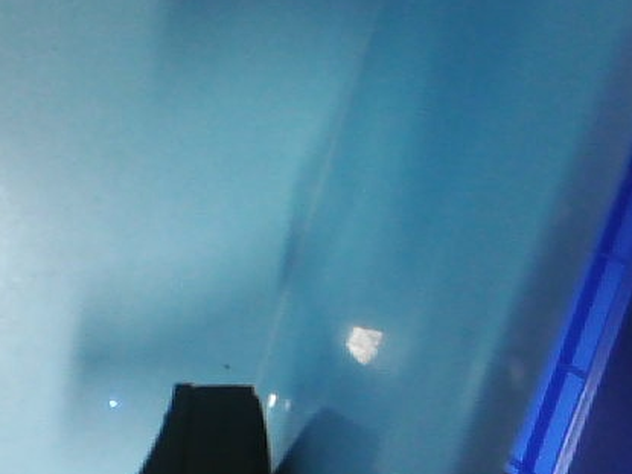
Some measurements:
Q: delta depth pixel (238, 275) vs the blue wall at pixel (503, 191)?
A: I'd say 8.9 centimetres.
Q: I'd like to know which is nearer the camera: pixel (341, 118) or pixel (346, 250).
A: Pixel (346, 250) is nearer the lens.
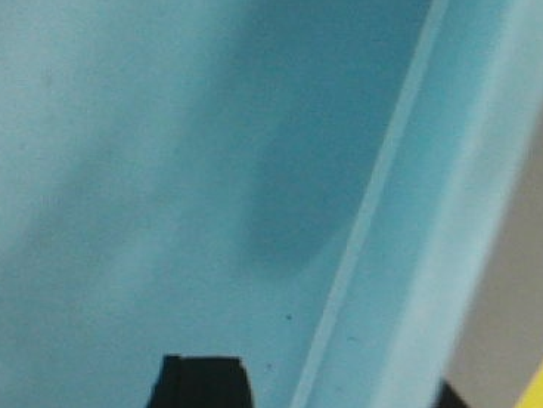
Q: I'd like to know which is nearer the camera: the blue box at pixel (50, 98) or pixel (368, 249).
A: The blue box at pixel (50, 98) is nearer the lens.
